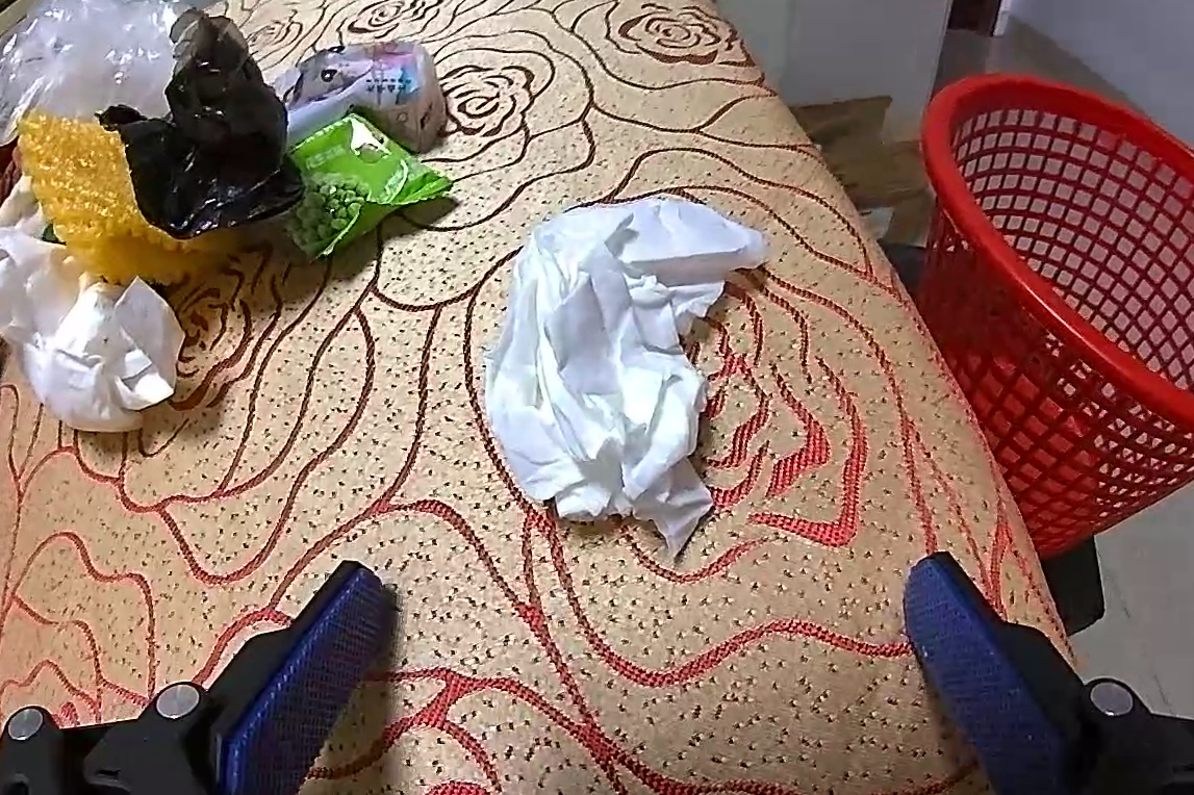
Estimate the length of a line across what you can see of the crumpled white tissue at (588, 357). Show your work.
True size ≈ 3.8 cm
Edges: (498, 338), (706, 383)
Size in the image = √((706 - 498)² + (383 - 338)²) = 213 px
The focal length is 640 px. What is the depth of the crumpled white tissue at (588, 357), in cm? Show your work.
Depth = focal length × true size / size in the image = 640 × 3.8 / 213 = 11.4 cm
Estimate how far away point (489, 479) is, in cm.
12.7
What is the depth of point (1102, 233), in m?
0.28
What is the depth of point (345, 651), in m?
0.09
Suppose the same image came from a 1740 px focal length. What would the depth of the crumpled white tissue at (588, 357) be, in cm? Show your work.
Depth = focal length × true size / size in the image = 1740 × 3.8 / 213 = 31.0 cm
